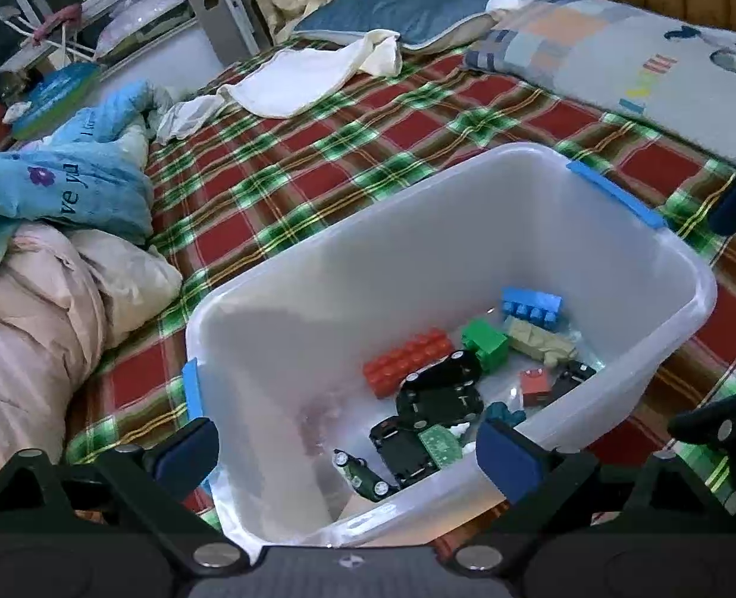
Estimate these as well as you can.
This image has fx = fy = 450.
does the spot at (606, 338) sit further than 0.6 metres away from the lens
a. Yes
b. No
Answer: b
